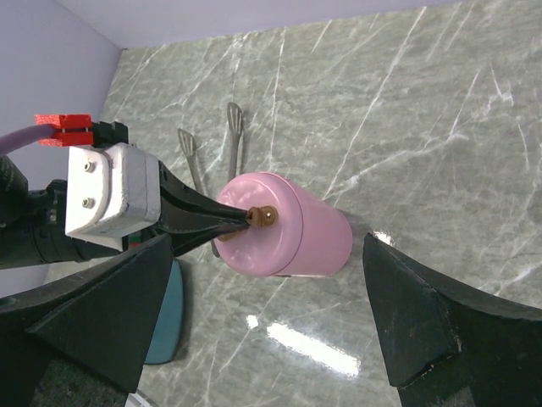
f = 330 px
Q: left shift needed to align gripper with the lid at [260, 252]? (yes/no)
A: Yes.
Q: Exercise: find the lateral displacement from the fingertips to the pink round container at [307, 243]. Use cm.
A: right: 3.5
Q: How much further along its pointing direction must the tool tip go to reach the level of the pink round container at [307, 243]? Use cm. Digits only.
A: 10.3
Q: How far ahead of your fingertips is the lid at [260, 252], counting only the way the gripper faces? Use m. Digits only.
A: 0.089
